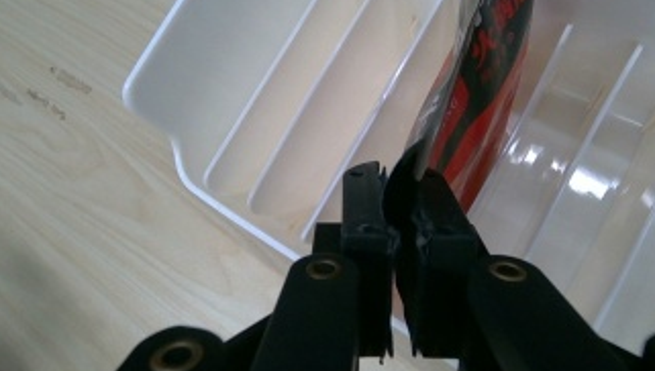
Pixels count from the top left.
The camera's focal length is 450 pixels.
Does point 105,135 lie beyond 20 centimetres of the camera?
Yes.
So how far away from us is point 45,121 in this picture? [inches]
12.9 inches.
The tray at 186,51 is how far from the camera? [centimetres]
19.6 centimetres.
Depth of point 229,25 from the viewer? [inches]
8.1 inches.
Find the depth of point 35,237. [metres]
0.307 metres.
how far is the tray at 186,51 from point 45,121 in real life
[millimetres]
196 millimetres.
